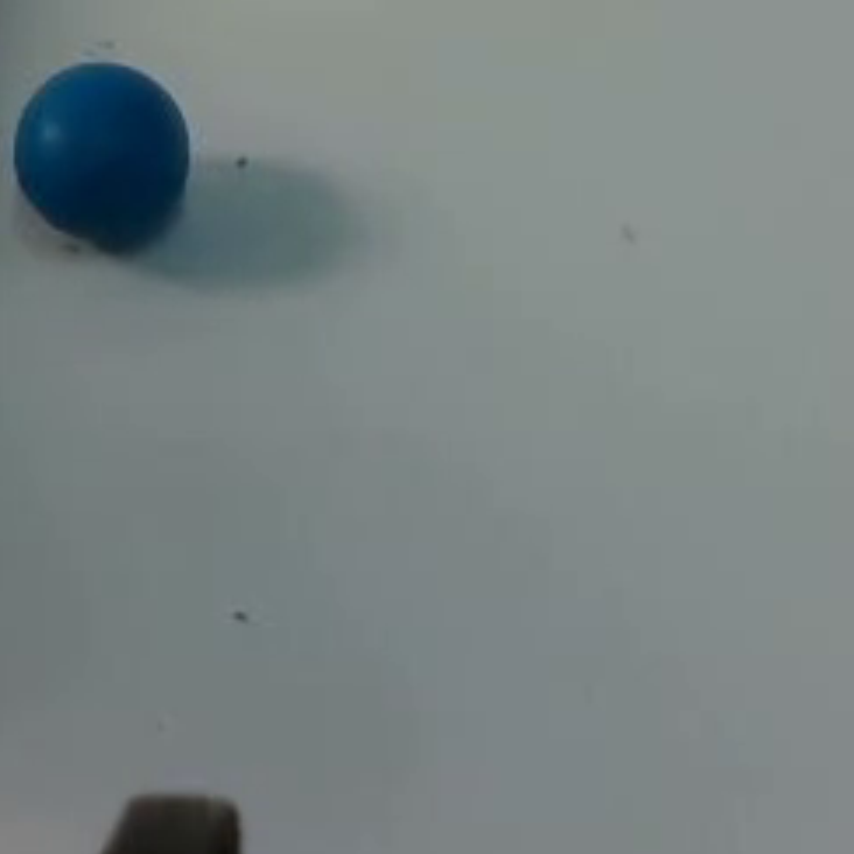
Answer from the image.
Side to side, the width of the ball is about 4.2 centimeters.
